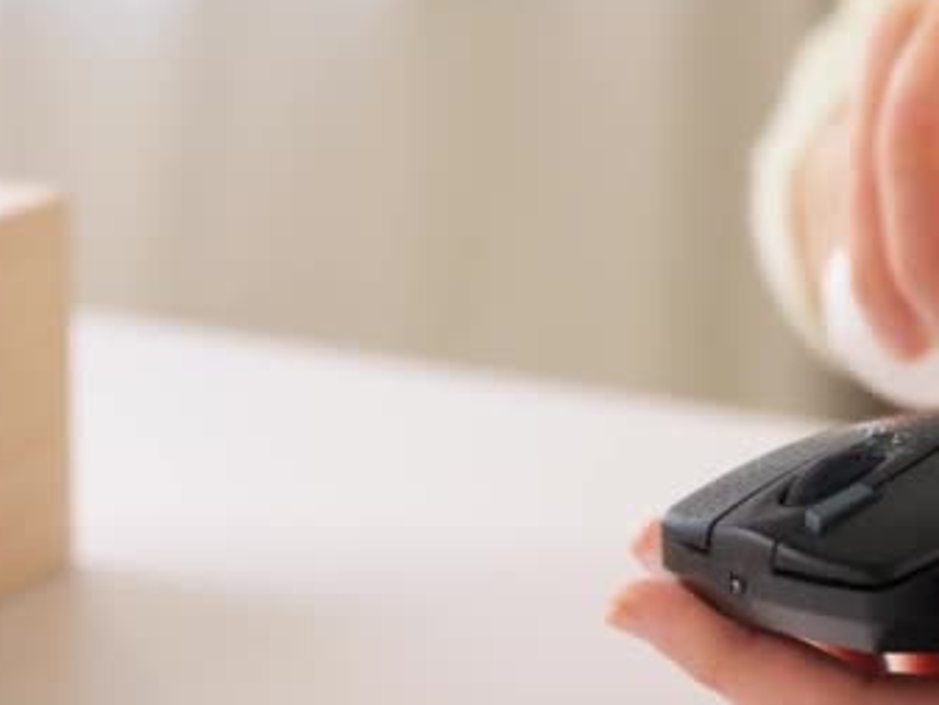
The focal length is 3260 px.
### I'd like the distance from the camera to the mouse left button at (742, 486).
Around 0.599 m.

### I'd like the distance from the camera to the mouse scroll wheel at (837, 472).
Around 0.590 m.

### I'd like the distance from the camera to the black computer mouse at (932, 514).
Around 0.577 m.

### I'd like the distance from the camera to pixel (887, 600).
Around 0.565 m.

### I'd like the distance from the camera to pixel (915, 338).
Around 0.811 m.

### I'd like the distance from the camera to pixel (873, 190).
Around 0.808 m.

